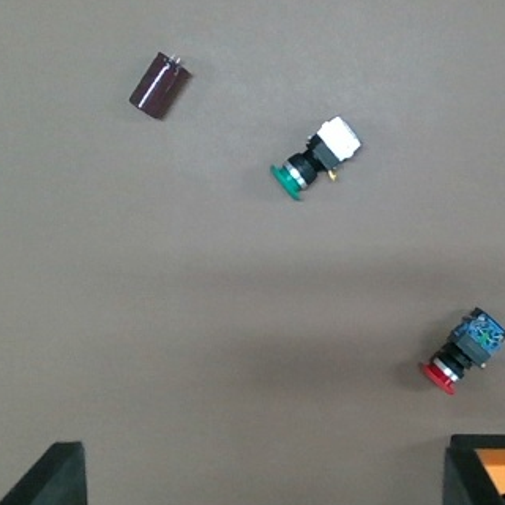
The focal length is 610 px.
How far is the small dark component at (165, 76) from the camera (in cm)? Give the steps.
Real size ~ 5.4 cm
Edge pixels: (143, 111), (178, 58)
Size in the image = sqrt((178 - 143)**2 + (111 - 58)**2) = 64 px
Depth = focal length * real size / size in the image = 610 * 5.4 / 64 = 51.5 cm
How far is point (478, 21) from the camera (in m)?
0.538
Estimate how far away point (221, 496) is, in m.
0.597
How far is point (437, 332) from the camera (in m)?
0.573
